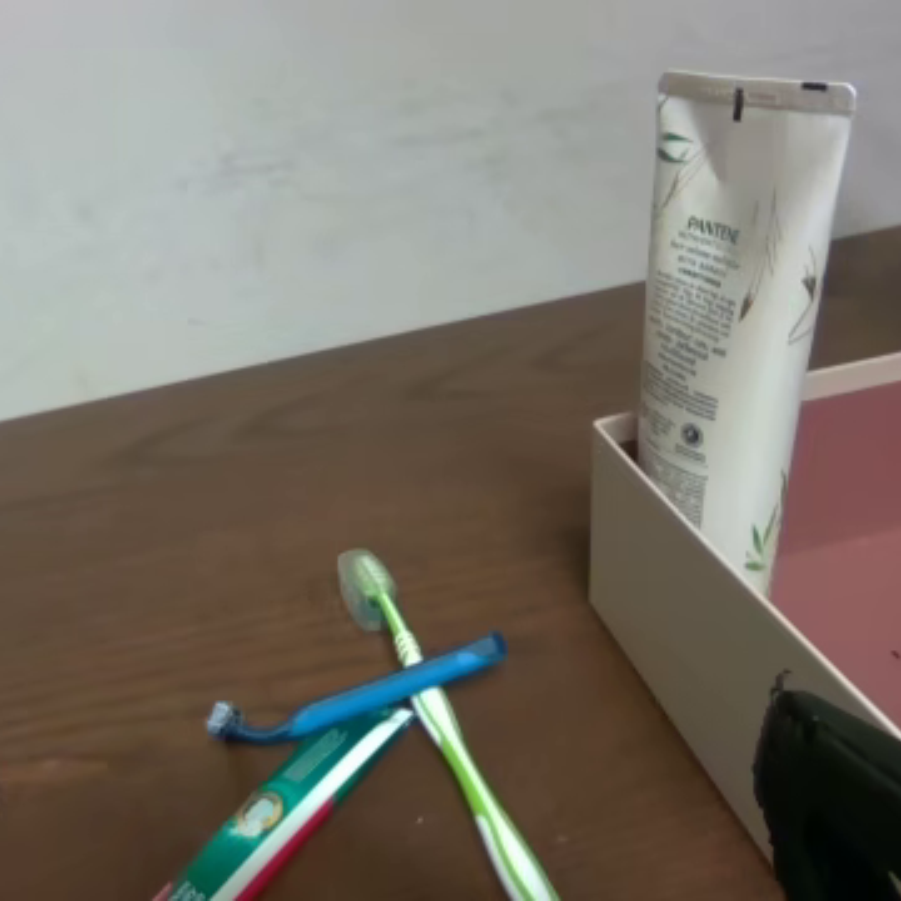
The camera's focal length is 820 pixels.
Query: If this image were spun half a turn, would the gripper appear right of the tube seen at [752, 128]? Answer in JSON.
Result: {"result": "yes"}
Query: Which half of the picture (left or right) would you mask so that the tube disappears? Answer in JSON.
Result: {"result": "right"}
